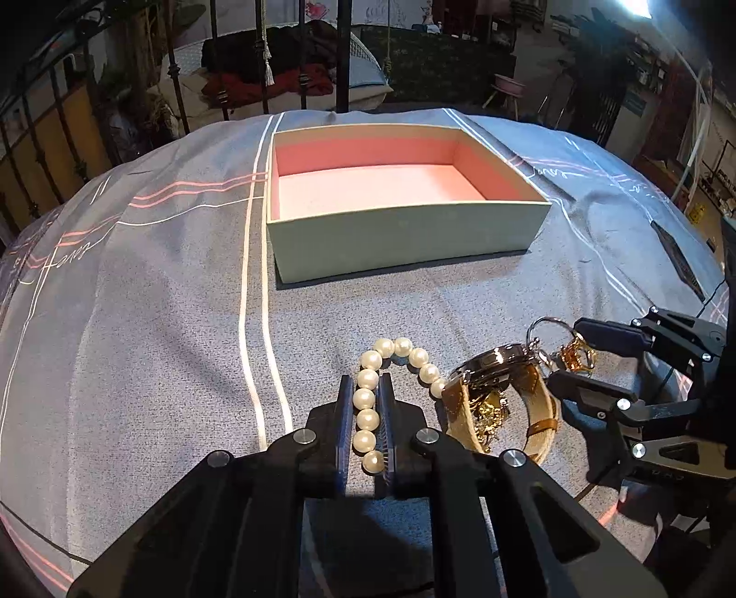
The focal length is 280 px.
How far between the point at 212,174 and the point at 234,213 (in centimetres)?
8.6

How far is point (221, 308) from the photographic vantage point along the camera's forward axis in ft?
0.49

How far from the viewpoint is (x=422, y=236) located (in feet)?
0.54

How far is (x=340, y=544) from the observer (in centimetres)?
8.4

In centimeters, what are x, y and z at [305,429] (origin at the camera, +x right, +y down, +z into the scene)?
(-1.9, 3.7, 8.2)

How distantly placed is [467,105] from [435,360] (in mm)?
2969

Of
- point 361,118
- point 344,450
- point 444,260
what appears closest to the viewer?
point 344,450

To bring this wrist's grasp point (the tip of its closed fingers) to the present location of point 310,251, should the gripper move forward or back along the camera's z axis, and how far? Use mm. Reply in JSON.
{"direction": "forward", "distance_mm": 24}

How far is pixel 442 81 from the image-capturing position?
185.3 centimetres

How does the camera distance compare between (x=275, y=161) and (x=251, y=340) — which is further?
(x=275, y=161)

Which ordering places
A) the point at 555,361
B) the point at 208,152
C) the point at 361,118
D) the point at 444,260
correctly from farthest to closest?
the point at 361,118
the point at 208,152
the point at 444,260
the point at 555,361

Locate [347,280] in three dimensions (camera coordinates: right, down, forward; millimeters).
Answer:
(-12, -18, 173)

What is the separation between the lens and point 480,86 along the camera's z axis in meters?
1.97

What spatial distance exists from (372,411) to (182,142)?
0.43 m

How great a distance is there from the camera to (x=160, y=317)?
0.14m

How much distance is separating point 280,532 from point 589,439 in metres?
0.16

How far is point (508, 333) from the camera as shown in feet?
0.50

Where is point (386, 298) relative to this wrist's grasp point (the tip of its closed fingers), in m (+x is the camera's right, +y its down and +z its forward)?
(0.011, -0.041, 0.034)

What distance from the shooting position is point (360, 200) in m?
0.23

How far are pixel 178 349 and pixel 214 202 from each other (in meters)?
0.15

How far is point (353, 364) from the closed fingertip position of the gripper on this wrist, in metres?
0.01

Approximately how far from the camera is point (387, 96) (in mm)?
1837

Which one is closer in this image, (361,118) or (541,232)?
(541,232)

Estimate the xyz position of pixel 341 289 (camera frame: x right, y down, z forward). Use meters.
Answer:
(-0.016, -0.013, 0.168)

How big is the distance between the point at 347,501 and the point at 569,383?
0.12 m

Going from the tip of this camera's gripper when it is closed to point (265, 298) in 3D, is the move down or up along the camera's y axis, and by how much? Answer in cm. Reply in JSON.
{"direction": "up", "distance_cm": 4.1}
